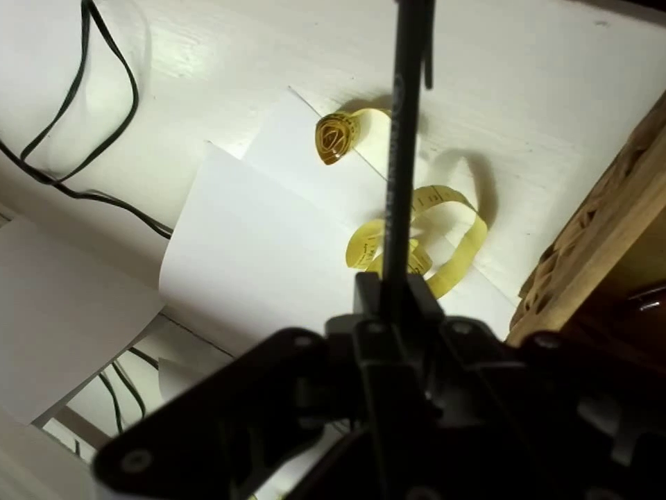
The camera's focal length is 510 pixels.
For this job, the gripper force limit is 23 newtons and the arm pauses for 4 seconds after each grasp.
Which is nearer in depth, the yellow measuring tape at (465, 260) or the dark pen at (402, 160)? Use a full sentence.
Between the yellow measuring tape at (465, 260) and the dark pen at (402, 160), the one that comes first in depth is the dark pen.
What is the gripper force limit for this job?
The gripper force limit is 23 newtons.
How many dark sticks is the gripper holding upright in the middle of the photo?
Just one
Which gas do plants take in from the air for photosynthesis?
Carbon dioxide
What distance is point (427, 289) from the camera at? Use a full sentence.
In camera coordinates, point (427, 289) has a depth of 15.5 cm.
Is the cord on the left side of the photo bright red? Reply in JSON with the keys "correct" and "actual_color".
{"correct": false, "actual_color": "black"}
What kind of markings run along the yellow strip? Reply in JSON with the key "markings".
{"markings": "dark measuring lines and numbers"}
